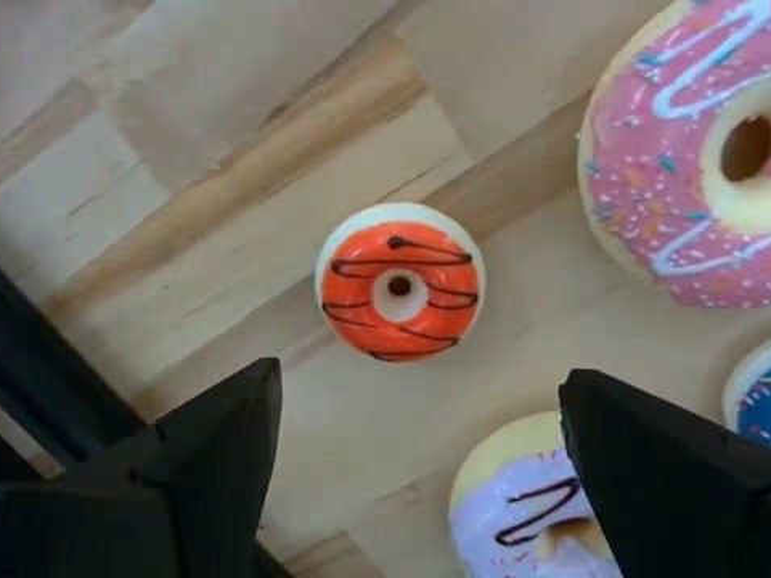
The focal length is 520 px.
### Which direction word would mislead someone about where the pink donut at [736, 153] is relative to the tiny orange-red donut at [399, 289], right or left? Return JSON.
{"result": "left"}

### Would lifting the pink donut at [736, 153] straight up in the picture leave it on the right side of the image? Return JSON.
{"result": "yes"}

